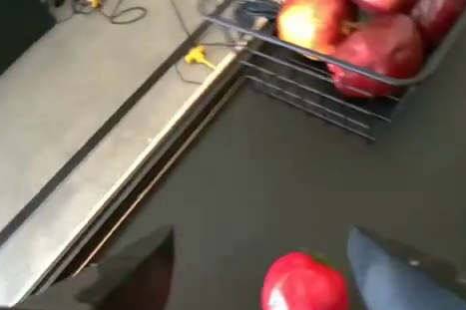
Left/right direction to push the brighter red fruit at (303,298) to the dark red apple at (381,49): right.
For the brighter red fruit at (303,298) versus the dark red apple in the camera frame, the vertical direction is down.
